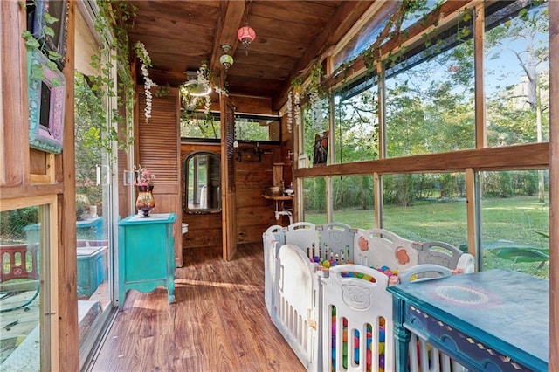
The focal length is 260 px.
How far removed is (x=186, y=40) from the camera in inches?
122

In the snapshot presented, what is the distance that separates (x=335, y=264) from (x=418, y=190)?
95 centimetres

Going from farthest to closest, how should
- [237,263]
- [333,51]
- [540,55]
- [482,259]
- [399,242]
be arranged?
[237,263]
[333,51]
[399,242]
[482,259]
[540,55]

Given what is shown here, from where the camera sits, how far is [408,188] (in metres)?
1.98

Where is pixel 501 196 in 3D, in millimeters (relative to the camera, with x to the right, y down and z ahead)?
(1183, 53, 1389)

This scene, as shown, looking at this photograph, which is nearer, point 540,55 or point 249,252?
point 540,55

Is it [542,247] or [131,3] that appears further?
[131,3]

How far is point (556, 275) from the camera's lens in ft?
1.56

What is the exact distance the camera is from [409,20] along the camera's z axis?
1.90m

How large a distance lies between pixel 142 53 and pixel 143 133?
1019 mm

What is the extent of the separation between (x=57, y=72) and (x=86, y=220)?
3.68 feet

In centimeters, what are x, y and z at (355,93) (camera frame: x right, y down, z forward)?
(76, -92, 258)

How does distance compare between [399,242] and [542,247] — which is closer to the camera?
[542,247]

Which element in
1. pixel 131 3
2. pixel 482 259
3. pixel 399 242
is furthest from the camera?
pixel 131 3

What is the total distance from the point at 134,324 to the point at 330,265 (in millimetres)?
1700

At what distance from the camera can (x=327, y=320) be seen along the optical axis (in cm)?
146

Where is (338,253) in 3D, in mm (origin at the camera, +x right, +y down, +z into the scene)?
(546, 627, 2414)

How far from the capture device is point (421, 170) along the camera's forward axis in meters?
1.81

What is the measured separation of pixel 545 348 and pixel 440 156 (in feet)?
3.94

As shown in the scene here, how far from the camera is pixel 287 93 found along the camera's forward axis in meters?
4.12

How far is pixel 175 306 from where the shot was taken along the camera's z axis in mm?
2453

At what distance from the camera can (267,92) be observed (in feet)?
15.6

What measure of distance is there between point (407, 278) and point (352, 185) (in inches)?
61.2
